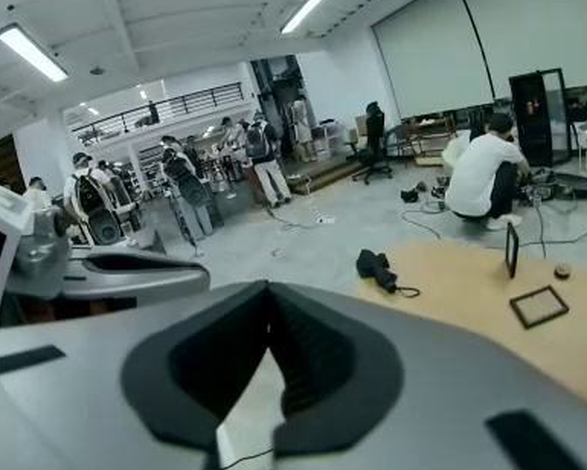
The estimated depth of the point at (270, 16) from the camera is 223 centimeters.
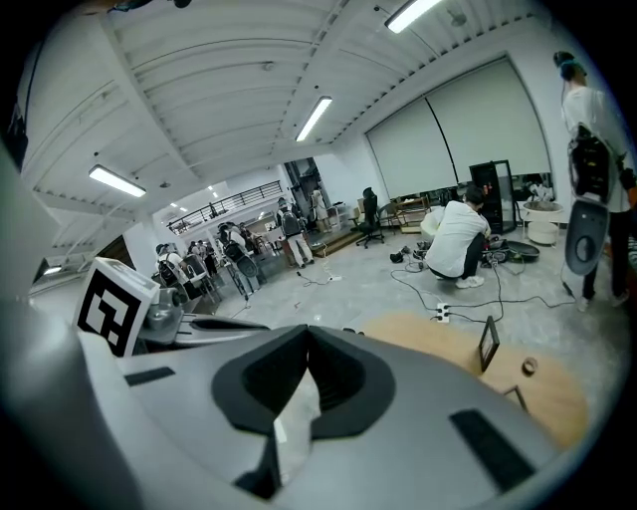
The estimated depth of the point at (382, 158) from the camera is 307 centimeters.
